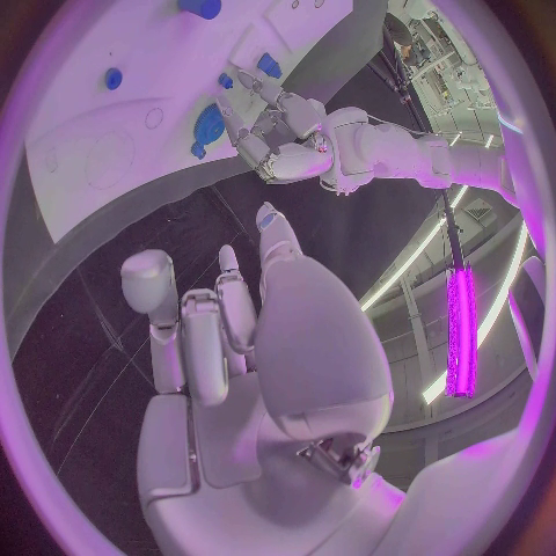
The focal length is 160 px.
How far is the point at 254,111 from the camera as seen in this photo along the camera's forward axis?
249 mm

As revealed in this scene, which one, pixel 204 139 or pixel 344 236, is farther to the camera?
pixel 344 236

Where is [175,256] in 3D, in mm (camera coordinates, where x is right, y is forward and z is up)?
(-461, 659, 79)

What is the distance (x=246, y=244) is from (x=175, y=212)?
45.3cm

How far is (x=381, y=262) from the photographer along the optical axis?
3.083 feet

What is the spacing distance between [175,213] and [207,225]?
0.615 feet

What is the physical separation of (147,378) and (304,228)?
100.7 centimetres

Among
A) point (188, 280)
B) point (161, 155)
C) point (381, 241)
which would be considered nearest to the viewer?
point (161, 155)

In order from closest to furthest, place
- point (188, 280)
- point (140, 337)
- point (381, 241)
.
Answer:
point (140, 337) < point (188, 280) < point (381, 241)

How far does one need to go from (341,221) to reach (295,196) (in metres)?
0.296

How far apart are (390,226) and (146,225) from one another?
53.67 inches

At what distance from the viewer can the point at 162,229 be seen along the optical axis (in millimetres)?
631

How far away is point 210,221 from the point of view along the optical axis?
0.822 meters

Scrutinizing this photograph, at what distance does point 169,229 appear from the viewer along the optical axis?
0.657 meters

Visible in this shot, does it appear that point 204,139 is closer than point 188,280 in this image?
Yes

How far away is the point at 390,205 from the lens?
0.743 metres

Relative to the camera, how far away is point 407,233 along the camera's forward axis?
80.8 centimetres

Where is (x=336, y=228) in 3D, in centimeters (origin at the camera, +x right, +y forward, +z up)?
(38.7, 87.9, 23.5)

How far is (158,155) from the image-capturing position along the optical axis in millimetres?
158

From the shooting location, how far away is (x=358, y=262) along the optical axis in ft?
3.162

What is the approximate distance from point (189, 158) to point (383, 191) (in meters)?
0.962

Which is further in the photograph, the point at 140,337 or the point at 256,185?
the point at 256,185

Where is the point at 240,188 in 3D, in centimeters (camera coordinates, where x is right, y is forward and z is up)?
(-18.3, 83.2, 41.0)
